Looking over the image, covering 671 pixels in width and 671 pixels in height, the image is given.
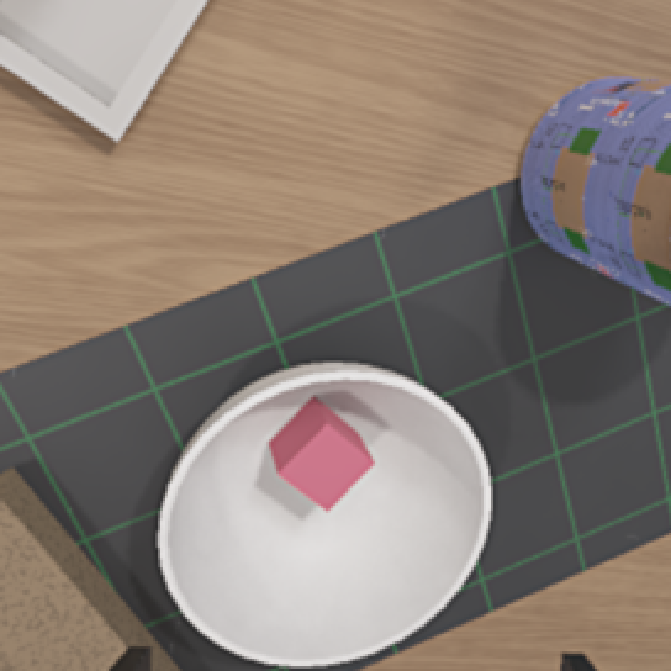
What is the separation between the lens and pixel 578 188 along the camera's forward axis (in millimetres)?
272

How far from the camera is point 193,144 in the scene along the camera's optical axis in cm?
29.0

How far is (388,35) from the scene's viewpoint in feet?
0.957

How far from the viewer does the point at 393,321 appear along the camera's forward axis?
0.329 metres

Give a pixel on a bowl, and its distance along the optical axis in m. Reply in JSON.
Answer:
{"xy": [314, 561], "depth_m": 0.345}

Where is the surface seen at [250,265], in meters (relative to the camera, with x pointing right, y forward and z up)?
(-0.033, 0.309, 0.028)

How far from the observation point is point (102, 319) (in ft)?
0.997

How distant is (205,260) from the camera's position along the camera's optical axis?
1.000 ft

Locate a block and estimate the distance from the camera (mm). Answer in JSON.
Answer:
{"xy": [319, 455], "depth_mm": 304}

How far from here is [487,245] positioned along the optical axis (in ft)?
1.073

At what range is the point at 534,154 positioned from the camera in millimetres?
305

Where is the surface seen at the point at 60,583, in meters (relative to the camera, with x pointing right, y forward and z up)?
(-0.107, 0.307, -0.097)
